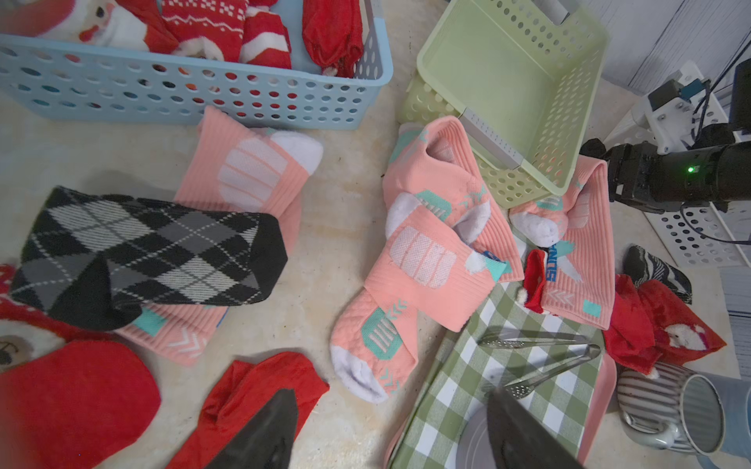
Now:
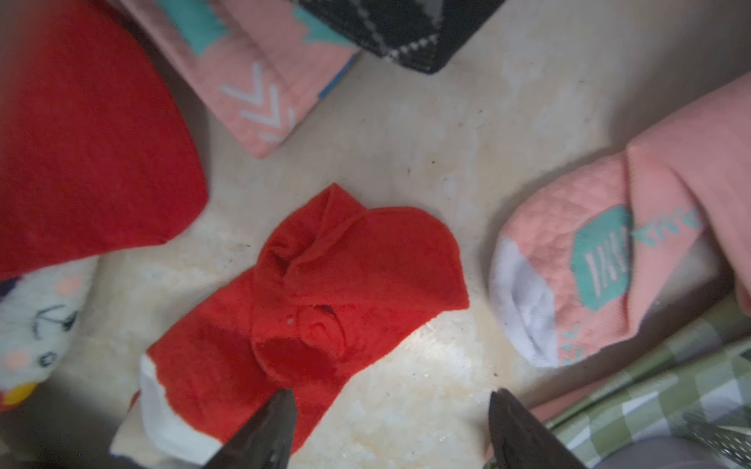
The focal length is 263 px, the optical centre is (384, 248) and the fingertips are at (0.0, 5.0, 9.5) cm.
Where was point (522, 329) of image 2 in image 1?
[359, 386]
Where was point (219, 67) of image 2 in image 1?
[165, 337]
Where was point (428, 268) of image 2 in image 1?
[297, 380]
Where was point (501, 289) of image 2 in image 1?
[339, 371]
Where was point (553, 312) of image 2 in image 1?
[370, 370]
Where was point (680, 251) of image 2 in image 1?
[413, 314]
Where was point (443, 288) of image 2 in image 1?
[310, 386]
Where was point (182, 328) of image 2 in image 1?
out of view
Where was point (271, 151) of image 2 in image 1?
[196, 360]
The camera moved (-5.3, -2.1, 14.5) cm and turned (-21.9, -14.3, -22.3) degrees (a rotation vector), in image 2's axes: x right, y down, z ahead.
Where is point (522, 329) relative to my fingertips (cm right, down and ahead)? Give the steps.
In image 1: (359, 386)
Lens distortion: small
With the camera's turn undone = (359, 386) rotated by (21.9, 14.3, 22.3) degrees = (397, 271)
Shift in x = 397 - 522 = -125 px
Pixels from centre = 397 - 384 = 13 px
Depth = (focal length · move right - pixels from centre · move ahead) / shift = (263 · (-5.3) - 13 · 14.5) / (-125) = (-1393.9 - 188.5) / (-125) = -1582.4 / (-125) = 12.7 cm
Right of the camera ≈ 6.7 cm
Down from the camera ≈ 3.6 cm
From the fingertips = (right, down, depth) - fingertips = (6.7, 3.6, 12.7) - (0.0, 5.0, 9.5) = (6.7, -1.4, 3.2) cm
Between the fingers? no
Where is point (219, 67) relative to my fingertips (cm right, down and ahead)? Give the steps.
In image 1: (165, 337)
Lens distortion: small, but non-square pixels can throw off triangulation
Estimated depth ≈ 9.2 cm
Right of the camera ≈ -5.8 cm
Down from the camera ≈ -5.9 cm
From the fingertips = (right, down, depth) - fingertips = (-5.8, -5.9, 9.2) - (0.0, 5.0, 9.5) = (-5.8, -10.9, -0.3) cm
Between the fingers? no
